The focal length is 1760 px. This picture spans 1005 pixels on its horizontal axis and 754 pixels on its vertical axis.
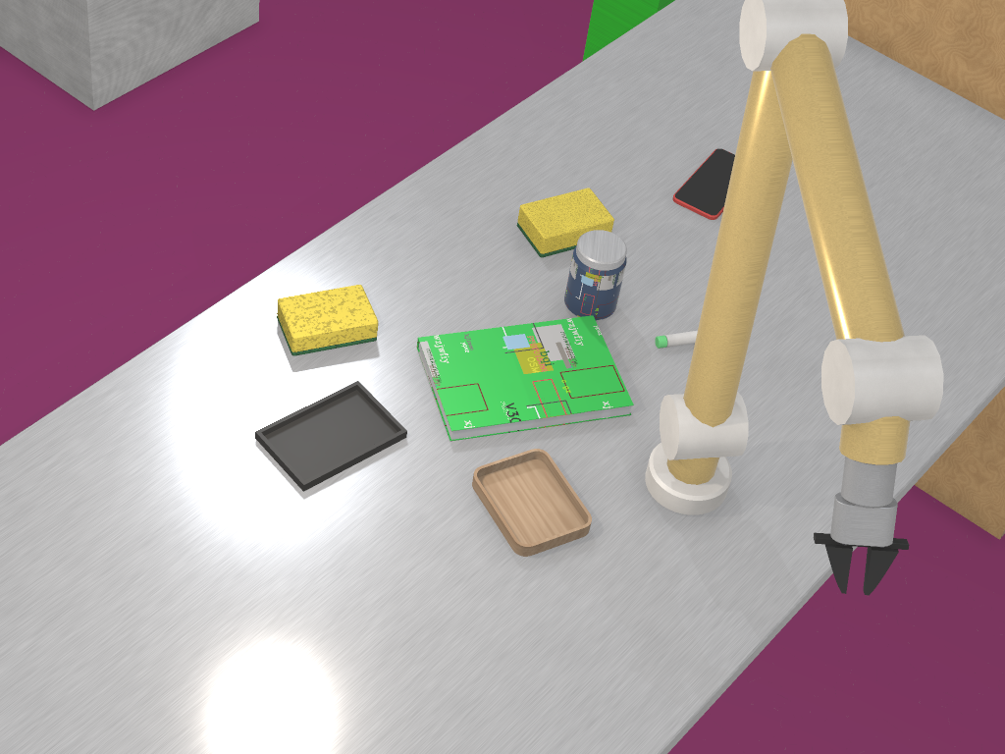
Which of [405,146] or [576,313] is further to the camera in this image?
[405,146]

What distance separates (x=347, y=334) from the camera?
7.261 feet

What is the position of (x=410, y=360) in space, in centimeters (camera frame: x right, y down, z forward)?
(-11.6, -2.0, 222.6)

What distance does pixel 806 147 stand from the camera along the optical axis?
1.65 meters

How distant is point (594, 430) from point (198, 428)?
0.48 m

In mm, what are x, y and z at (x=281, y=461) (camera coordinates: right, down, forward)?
(-261, 100, 2075)

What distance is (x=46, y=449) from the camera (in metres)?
2.06

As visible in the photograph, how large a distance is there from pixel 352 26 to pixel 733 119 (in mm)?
1609

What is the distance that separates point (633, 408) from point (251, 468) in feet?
1.59

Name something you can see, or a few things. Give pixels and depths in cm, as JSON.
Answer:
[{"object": "tray", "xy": [331, 435], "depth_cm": 212.0}, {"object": "book", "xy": [523, 377], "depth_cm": 220.3}]

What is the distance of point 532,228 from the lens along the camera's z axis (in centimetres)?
238.4

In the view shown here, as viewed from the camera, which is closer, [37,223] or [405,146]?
[37,223]

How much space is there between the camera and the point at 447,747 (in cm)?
184.5

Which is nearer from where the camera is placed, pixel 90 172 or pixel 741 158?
pixel 741 158

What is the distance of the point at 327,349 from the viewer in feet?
7.28

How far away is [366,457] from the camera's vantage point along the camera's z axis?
2.10 metres

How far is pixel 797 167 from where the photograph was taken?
1.66 m

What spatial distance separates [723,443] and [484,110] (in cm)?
199.5
